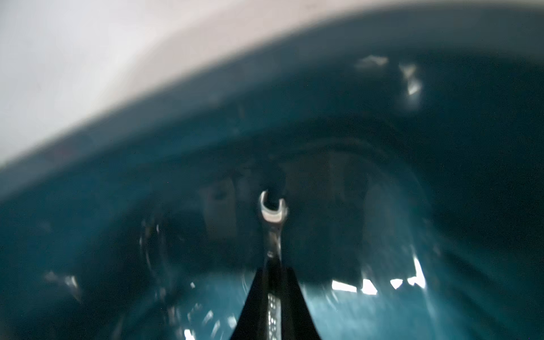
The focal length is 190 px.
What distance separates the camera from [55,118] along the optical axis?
0.360 ft

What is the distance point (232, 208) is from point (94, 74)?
101mm

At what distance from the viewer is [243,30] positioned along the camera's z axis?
8.8cm

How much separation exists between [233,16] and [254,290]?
0.113 m

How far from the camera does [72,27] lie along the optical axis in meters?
0.103

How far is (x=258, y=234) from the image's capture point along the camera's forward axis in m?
0.103

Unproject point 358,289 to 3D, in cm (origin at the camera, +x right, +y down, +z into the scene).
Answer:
(4.6, 6.0, 10.2)

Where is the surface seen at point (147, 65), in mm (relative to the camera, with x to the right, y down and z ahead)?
(-64, -50, 98)

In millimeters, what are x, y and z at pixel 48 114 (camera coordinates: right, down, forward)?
(-129, -29, 110)

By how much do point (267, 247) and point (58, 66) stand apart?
0.492 ft

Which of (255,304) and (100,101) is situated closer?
(255,304)

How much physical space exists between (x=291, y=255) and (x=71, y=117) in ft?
0.469

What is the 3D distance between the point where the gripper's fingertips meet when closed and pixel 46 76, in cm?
16.4

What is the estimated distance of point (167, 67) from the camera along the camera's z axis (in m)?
0.096

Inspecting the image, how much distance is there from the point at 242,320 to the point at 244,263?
1.72 inches

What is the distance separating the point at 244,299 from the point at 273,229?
0.042 metres

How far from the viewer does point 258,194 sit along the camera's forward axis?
0.329 feet

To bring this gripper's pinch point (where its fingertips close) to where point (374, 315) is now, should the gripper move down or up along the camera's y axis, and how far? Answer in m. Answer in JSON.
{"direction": "down", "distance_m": 0.022}

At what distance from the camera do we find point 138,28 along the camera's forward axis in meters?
0.096

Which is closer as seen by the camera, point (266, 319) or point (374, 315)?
point (266, 319)

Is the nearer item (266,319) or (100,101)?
(266,319)

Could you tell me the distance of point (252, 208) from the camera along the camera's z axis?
0.102m

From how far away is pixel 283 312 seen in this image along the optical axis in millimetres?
68

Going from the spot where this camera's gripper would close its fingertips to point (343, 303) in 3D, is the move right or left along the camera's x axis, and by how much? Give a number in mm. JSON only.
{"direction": "right", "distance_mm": 38}

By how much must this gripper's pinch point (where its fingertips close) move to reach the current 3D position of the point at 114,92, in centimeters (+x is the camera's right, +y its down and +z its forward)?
(-8.5, -8.9, 0.7)
